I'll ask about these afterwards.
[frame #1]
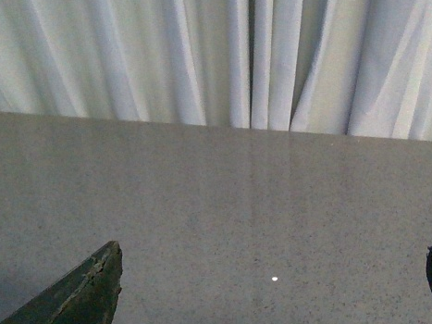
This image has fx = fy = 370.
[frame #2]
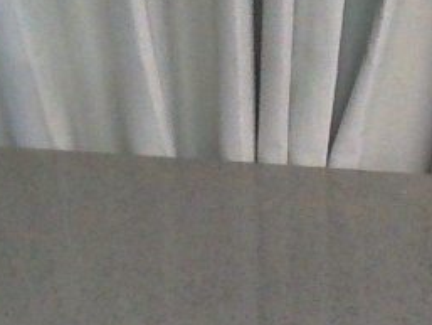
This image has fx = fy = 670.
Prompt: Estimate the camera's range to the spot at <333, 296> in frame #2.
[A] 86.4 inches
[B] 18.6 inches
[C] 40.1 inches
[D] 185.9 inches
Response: B

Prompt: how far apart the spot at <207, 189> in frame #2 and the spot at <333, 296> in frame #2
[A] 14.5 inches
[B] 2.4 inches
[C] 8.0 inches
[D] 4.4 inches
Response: C

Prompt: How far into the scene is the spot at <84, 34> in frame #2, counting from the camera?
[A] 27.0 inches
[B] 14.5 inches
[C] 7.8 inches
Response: A

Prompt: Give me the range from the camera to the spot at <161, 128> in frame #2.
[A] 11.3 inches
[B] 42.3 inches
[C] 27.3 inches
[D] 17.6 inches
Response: C

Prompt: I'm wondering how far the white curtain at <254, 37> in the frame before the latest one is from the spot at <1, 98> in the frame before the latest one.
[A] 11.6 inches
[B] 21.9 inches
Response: B

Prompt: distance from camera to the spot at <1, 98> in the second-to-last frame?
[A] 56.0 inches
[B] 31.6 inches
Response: B

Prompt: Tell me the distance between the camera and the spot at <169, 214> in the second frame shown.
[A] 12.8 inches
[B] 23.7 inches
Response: B

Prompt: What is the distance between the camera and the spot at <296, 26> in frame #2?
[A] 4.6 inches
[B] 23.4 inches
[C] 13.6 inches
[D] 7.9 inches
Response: B

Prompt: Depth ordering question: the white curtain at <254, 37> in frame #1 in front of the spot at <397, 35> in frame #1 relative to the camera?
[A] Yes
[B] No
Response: B

